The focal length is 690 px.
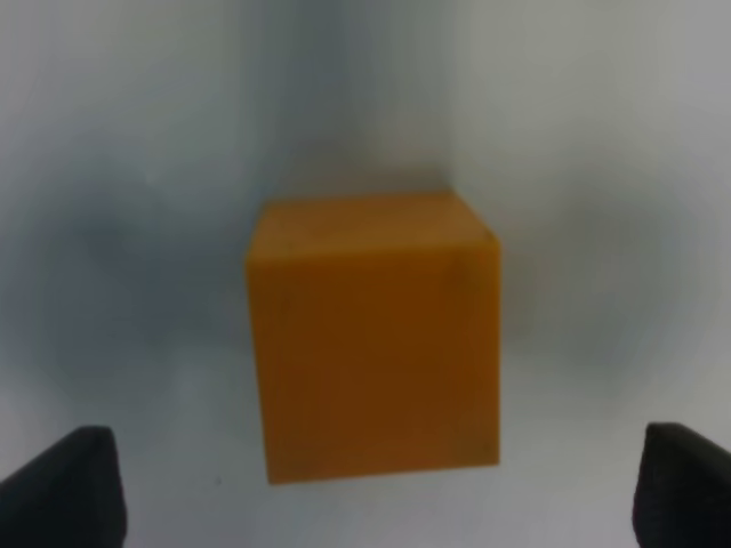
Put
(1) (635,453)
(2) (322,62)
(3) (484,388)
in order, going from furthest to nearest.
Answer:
1. (1) (635,453)
2. (2) (322,62)
3. (3) (484,388)

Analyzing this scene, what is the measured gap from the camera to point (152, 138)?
0.507 ft

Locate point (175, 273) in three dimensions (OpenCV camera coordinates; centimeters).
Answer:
(-4.5, 0.1, 16.4)

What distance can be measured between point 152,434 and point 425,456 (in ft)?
0.263

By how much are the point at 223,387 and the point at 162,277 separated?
0.031m

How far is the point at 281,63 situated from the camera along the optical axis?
0.152m

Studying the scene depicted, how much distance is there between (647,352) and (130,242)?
12.8 centimetres

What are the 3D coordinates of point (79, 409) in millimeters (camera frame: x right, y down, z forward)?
(-70, 34, 172)

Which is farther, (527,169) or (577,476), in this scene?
(577,476)

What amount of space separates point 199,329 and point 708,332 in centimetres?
12.6

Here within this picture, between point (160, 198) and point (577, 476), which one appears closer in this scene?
point (160, 198)

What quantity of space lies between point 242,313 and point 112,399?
0.128ft

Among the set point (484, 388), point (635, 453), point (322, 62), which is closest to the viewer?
point (484, 388)

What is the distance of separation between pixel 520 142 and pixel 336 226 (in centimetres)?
5.1

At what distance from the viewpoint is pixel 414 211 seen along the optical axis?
0.145 metres

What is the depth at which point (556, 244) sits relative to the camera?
6.55 inches

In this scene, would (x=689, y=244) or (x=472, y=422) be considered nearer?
(x=472, y=422)

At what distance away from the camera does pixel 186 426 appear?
0.574 feet

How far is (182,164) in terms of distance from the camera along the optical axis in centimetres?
15.7

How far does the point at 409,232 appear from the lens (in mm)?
129

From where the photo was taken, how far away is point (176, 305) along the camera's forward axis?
0.545ft

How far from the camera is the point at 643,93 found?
0.157 metres

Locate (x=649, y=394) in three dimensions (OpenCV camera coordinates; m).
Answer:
(0.073, 0.032, 0.179)
